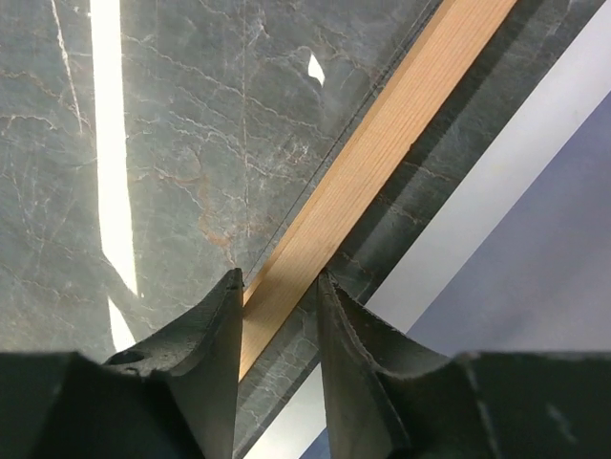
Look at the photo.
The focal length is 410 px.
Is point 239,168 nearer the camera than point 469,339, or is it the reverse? point 469,339
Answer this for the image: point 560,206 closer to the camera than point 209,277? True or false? true
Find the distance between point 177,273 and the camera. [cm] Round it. 17 centimeters
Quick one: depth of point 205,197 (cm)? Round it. 17 centimeters
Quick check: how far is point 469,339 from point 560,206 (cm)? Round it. 5 centimeters
